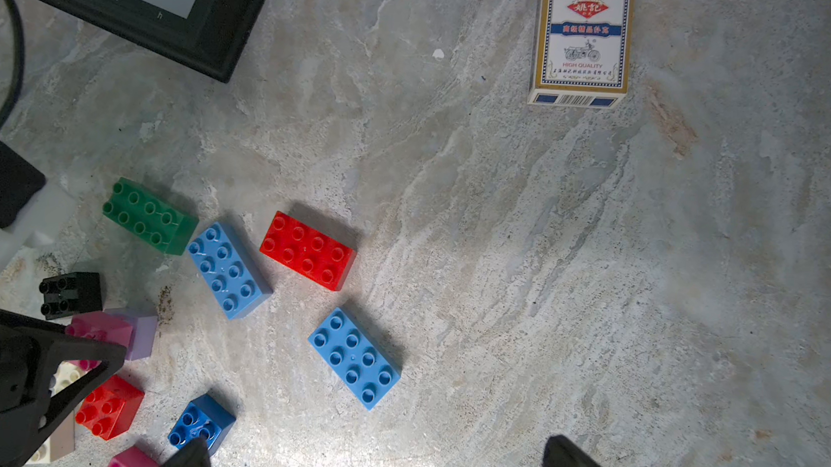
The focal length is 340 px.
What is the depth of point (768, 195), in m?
0.222
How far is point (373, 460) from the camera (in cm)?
24.2
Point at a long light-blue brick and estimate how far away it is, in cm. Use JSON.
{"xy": [354, 357], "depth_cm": 23.0}
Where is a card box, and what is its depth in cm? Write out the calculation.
Pixel: (579, 39)
Edge pixels: (538, 33), (628, 37)
Size in pixels = √((628 - 538)² + (37 - 33)²) = 90 px
Physical size ≈ 5.7 cm
Depth = focal length · physical size / size in pixels = 340 · 5.7 / 90 = 21.5 cm
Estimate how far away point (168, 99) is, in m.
0.281
